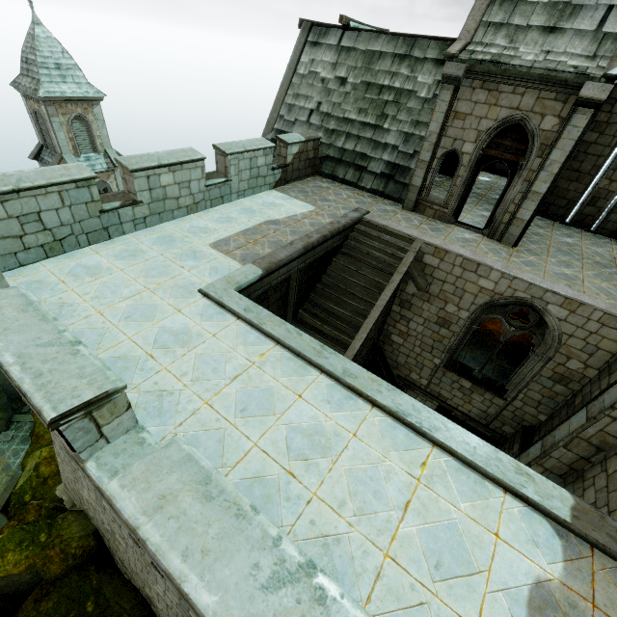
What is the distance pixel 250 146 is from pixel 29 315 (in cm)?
930

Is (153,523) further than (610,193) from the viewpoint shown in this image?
No

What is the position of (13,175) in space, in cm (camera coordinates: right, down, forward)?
(-615, -277, 645)

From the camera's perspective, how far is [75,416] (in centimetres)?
288

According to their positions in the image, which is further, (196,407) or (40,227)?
(40,227)

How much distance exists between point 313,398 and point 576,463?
742 centimetres

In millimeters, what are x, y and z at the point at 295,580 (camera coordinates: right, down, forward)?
(-89, 1860, 2107)

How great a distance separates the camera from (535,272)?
975 cm

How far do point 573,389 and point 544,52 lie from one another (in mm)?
10157

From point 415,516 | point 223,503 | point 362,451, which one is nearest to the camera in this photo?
point 223,503

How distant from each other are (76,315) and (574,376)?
13.6 meters

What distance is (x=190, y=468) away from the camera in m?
2.58

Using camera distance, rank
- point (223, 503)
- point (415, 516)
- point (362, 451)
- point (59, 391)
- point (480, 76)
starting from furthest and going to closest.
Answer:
point (480, 76) → point (362, 451) → point (415, 516) → point (59, 391) → point (223, 503)

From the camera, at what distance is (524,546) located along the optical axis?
12.9 ft

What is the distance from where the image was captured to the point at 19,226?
21.5 feet

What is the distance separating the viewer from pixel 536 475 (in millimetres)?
4555

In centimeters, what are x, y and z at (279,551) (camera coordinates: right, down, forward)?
(-21, 176, 223)

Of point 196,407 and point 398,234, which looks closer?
point 196,407

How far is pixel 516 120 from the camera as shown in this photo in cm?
956

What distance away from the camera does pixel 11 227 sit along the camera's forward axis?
6457 mm

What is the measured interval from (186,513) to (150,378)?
3.33m

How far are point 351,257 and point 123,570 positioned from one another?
13.8 meters

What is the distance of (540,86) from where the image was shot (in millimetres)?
8789
